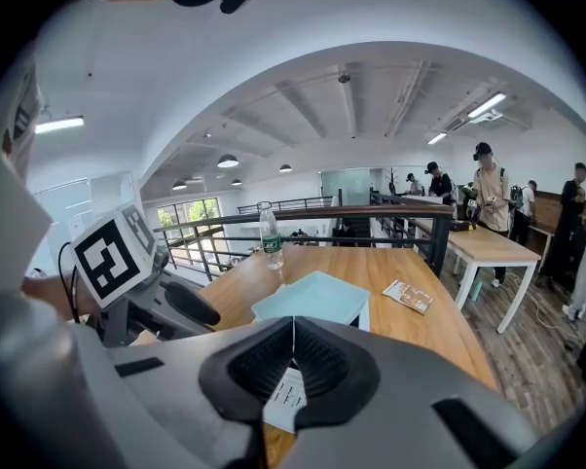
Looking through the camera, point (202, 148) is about 3980 millimeters away.
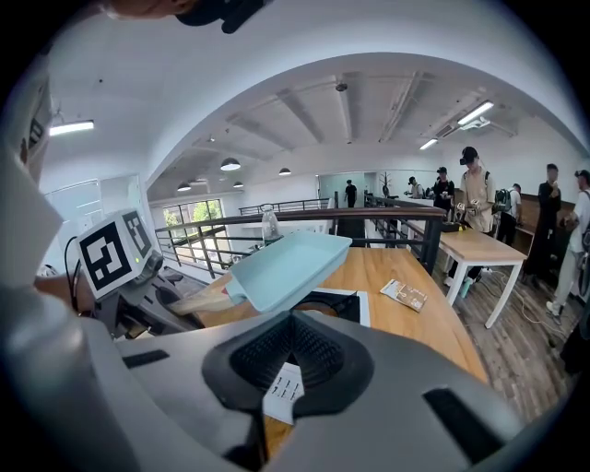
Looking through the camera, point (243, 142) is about 3895 millimeters away.
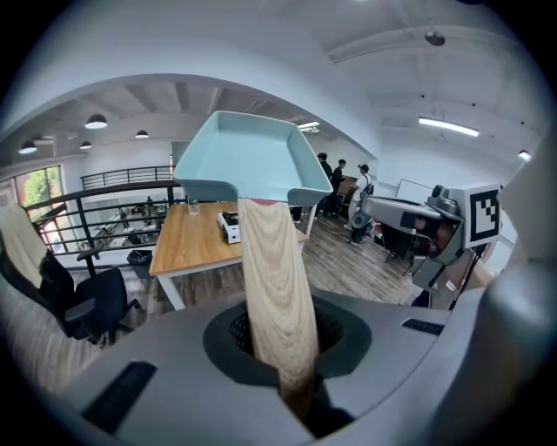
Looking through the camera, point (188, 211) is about 1074 millimeters away.
